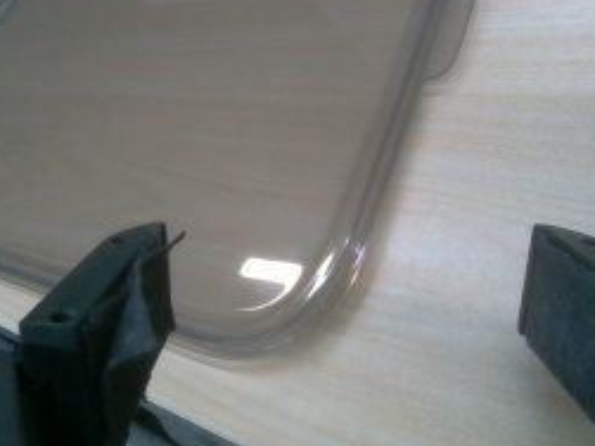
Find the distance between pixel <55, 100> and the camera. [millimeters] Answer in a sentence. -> The camera sees pixel <55, 100> at a depth of 267 millimeters.
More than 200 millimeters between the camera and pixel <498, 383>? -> No.
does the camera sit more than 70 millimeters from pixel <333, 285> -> Yes.
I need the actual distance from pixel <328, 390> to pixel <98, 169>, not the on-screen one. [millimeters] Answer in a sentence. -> A string stretched from pixel <328, 390> to pixel <98, 169> would measure 145 millimeters.
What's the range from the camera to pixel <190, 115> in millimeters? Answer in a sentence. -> Pixel <190, 115> lies at roughly 215 millimeters from the camera.
